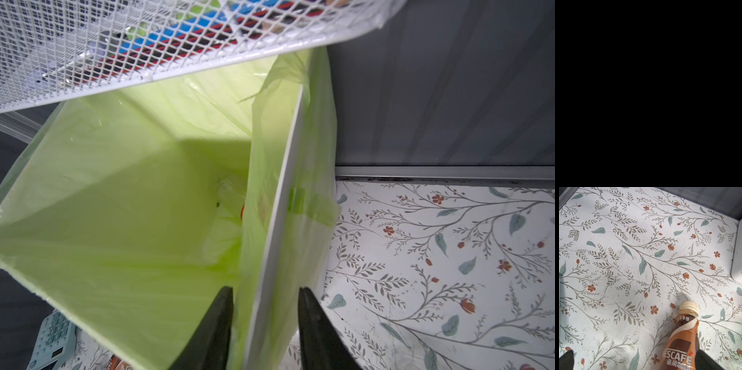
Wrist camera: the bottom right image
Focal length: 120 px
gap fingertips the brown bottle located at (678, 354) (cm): 10.7
